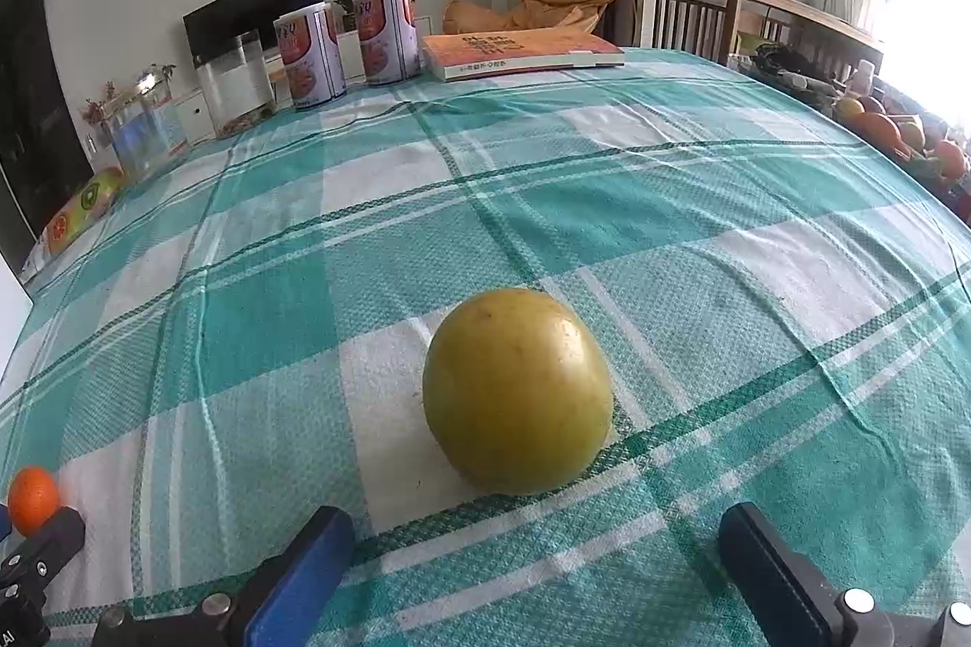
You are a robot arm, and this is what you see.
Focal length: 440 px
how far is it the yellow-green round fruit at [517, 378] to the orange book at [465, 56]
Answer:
about 0.428 m
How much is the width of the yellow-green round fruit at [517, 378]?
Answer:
about 0.043 m
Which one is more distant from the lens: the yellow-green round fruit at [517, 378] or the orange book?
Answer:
the orange book
